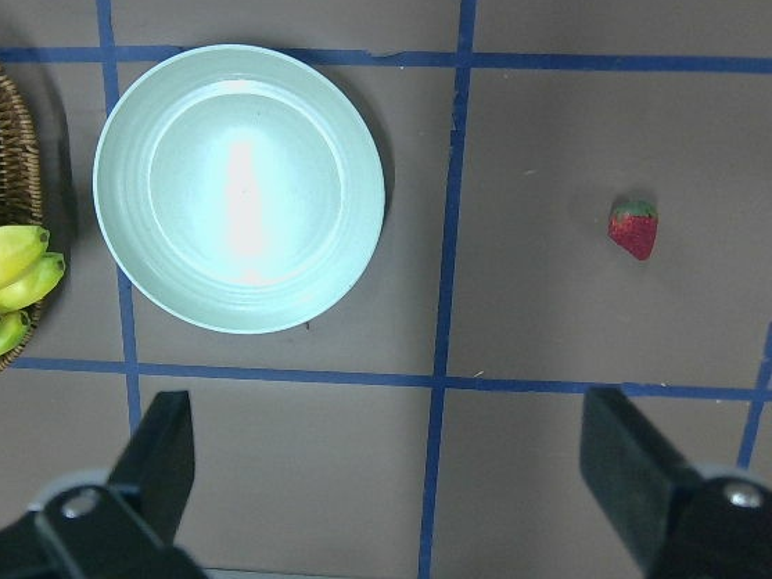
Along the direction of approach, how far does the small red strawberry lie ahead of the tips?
27.6 centimeters
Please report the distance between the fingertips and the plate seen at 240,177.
31.5 centimeters
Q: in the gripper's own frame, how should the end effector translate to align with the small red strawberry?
17.6 centimeters to the right, 0.0 centimeters up
